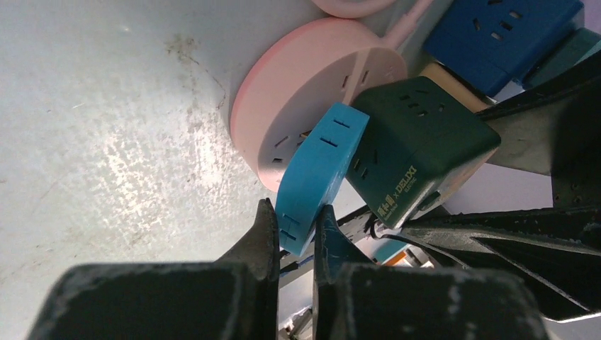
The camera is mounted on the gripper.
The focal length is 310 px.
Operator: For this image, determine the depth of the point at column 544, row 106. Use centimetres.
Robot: Somewhere near 14.4 centimetres.
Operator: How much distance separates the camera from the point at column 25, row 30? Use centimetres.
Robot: Around 7.4 centimetres.
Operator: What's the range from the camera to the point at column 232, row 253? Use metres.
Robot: Roughly 0.083 metres.
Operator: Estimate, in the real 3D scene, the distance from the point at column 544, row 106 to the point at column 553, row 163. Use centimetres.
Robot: Roughly 4.4 centimetres in a straight line.
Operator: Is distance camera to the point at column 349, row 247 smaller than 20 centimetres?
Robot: yep
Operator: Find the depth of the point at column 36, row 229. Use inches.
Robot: That's 4.9 inches.
